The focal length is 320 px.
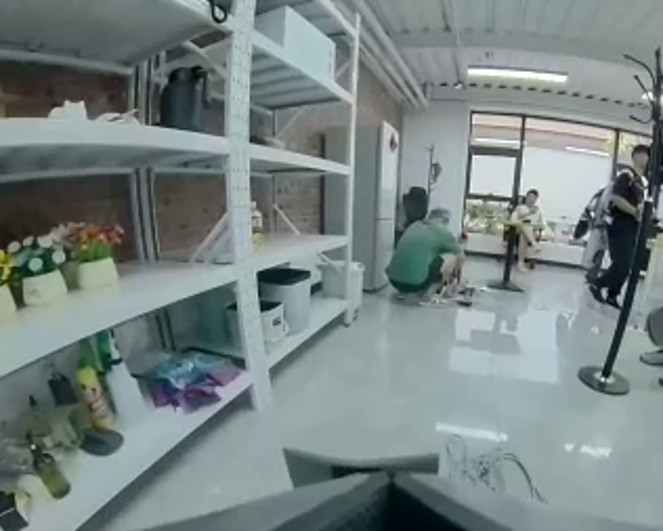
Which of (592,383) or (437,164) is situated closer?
(592,383)

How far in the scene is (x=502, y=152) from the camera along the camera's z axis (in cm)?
488.8

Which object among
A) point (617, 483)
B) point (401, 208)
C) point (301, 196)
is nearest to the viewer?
point (617, 483)

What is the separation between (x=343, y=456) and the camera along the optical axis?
36.73 inches

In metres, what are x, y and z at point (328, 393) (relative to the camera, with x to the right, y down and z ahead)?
(-0.026, 0.555, 1.319)

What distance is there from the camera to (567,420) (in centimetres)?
96.3

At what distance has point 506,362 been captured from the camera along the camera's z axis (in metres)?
1.51

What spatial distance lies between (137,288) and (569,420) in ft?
5.32

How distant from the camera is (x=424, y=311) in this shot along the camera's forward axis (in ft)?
7.77

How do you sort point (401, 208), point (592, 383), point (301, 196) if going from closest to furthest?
1. point (592, 383)
2. point (301, 196)
3. point (401, 208)

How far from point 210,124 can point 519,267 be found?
13.876ft

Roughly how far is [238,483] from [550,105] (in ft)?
20.69

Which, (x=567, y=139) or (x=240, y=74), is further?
(x=567, y=139)

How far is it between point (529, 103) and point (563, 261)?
9.099 ft

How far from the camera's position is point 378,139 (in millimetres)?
2615

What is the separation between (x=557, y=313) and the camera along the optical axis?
2284 millimetres

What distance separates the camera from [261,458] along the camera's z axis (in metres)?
0.94

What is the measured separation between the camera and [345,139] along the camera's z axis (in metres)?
2.75

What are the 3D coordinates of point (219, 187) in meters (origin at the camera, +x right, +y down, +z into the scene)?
(-0.645, -0.452, 1.856)

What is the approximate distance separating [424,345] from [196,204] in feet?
4.93

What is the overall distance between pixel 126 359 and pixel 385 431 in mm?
1144

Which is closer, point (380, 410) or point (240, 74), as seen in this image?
point (240, 74)

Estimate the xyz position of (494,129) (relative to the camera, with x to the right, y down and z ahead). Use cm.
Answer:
(263.7, -243.5, 489.8)
